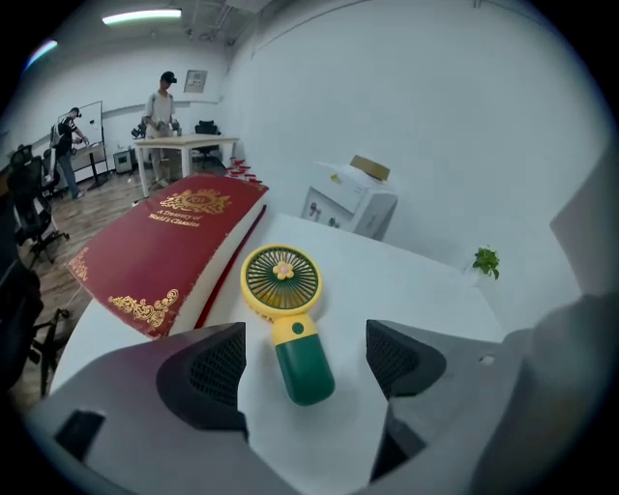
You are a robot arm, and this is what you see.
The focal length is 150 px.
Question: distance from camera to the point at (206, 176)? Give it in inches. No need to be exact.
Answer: 9

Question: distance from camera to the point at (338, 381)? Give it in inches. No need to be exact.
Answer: 4

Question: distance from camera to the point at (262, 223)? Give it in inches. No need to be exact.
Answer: 10

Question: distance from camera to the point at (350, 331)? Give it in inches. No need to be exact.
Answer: 6

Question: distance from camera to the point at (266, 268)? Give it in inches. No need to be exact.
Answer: 6

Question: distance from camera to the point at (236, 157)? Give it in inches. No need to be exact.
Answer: 78

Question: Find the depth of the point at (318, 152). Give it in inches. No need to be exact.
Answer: 34

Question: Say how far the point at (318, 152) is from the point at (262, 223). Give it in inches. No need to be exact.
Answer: 34

